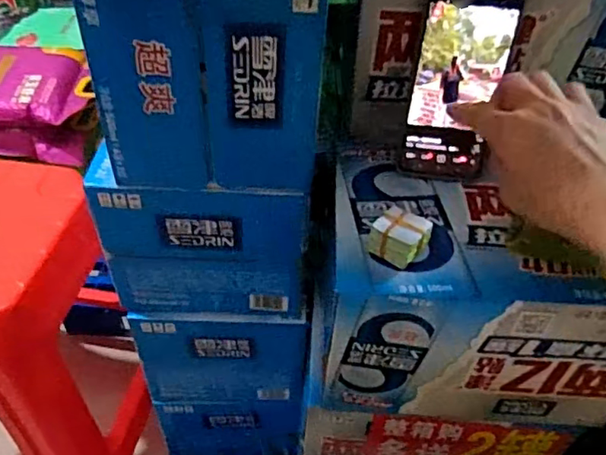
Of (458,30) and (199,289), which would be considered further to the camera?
(199,289)

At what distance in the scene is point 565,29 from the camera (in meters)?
0.50

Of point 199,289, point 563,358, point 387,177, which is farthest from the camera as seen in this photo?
point 199,289

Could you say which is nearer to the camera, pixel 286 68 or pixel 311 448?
pixel 286 68

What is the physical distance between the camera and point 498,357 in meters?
0.45

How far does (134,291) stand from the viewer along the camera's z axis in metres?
0.57

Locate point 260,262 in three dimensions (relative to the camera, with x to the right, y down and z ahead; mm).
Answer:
(-45, 38, 552)

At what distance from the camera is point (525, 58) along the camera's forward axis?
513mm

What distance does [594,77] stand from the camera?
52.2 cm

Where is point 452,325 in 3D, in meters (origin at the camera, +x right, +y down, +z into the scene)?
(0.116, 0.078, 0.426)

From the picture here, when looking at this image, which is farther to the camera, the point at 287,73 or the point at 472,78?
the point at 472,78

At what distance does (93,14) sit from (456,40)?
282mm

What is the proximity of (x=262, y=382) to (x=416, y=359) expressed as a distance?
0.28m

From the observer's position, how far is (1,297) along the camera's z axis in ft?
1.87

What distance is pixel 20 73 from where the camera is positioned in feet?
3.49

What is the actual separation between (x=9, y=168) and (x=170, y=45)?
1.428 ft

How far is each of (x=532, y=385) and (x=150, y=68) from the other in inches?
16.17

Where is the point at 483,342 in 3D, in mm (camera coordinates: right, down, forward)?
(145, 95, 439)

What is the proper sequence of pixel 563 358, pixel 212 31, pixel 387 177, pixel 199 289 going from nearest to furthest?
pixel 212 31
pixel 563 358
pixel 387 177
pixel 199 289

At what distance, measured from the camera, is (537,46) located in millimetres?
507

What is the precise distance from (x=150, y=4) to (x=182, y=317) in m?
0.33

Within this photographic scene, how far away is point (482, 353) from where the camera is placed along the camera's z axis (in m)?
0.45

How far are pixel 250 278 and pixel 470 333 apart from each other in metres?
0.23
